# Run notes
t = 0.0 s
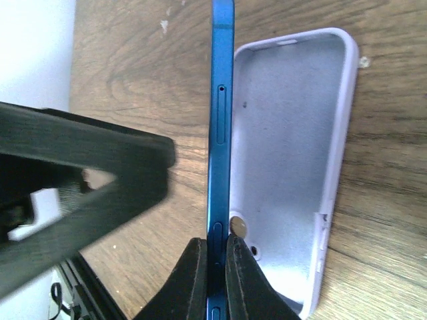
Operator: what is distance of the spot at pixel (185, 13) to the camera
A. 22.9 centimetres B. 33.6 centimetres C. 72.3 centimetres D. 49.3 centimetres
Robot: A.
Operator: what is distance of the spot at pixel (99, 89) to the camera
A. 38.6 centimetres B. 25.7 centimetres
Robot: A.
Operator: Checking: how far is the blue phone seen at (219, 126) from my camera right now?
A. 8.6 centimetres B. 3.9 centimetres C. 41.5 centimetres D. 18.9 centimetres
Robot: A.
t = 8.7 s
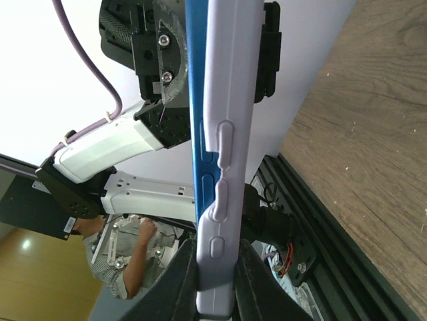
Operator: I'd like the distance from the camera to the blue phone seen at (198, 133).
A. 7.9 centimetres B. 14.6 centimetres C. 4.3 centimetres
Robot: A.
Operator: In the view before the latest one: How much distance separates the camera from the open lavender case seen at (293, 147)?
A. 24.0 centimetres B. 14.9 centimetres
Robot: B.
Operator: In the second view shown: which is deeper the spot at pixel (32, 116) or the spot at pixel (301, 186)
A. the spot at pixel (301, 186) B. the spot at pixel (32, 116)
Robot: B.
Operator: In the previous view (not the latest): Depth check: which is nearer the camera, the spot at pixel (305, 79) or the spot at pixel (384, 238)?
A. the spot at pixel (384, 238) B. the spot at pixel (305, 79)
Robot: A.
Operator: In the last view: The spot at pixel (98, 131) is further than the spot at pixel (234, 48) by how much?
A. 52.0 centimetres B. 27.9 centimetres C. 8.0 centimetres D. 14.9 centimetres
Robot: B.
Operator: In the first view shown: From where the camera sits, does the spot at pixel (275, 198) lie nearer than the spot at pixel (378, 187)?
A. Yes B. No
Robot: B.
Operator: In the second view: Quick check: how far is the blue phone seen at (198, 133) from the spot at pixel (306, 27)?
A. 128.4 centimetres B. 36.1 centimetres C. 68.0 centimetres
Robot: C.
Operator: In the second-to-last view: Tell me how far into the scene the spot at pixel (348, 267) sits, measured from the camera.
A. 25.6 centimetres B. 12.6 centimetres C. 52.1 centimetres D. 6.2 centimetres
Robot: B.
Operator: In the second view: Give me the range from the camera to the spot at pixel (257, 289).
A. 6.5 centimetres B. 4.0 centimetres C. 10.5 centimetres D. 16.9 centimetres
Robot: A.
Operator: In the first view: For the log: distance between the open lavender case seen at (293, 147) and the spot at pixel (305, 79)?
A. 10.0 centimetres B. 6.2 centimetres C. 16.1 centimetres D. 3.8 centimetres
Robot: D.
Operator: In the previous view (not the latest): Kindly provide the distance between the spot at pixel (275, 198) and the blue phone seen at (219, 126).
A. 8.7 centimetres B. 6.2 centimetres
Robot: A.
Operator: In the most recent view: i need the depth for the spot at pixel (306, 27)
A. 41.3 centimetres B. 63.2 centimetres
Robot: B.
